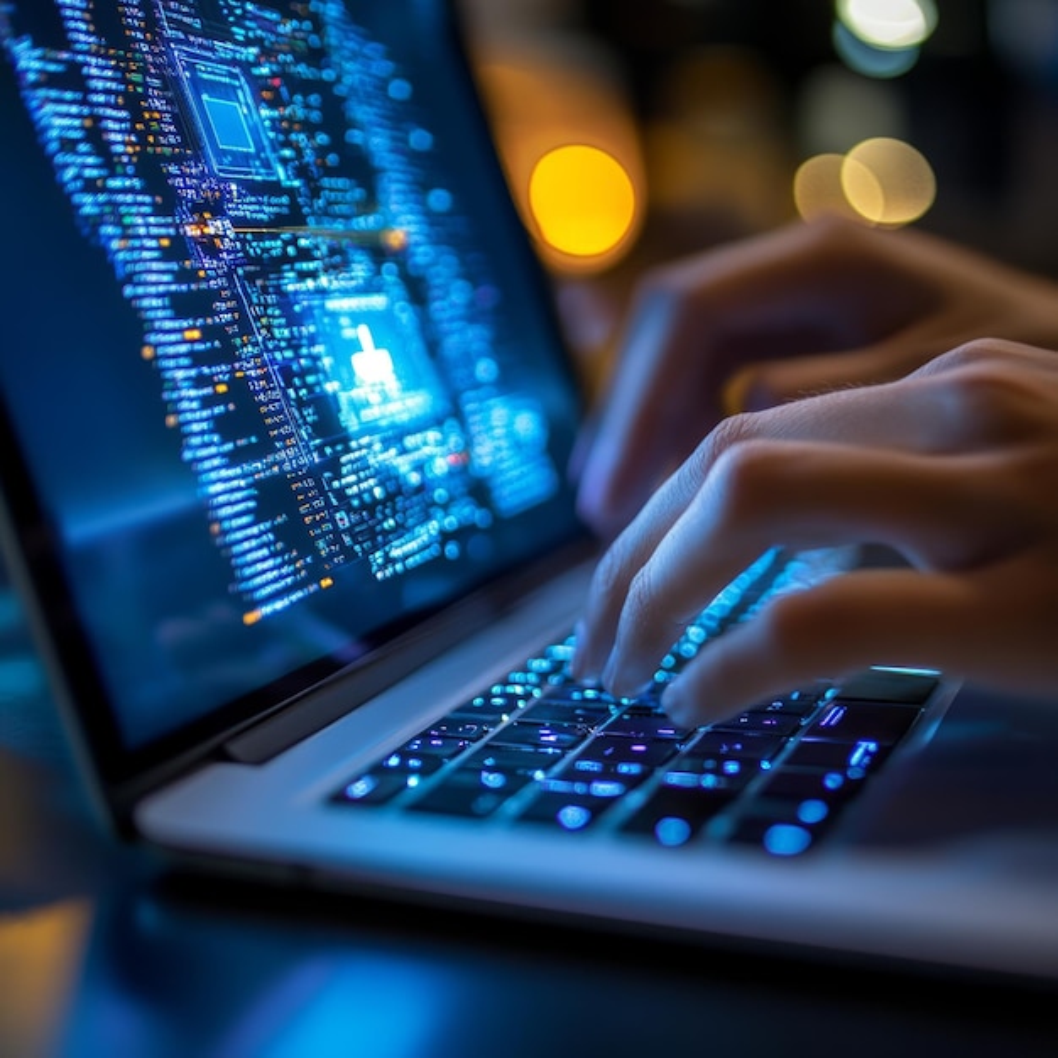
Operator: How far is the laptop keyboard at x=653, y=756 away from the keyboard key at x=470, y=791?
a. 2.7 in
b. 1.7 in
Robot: b. 1.7 in
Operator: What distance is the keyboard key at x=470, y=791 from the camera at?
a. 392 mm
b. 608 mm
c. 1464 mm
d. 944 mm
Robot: a. 392 mm
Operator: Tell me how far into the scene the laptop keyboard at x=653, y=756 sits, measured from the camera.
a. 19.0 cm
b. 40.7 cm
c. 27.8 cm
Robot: b. 40.7 cm
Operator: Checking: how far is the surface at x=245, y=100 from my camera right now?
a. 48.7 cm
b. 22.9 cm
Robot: a. 48.7 cm
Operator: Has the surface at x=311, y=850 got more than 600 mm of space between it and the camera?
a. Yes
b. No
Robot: b. No
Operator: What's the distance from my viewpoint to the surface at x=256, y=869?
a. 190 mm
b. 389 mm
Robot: b. 389 mm
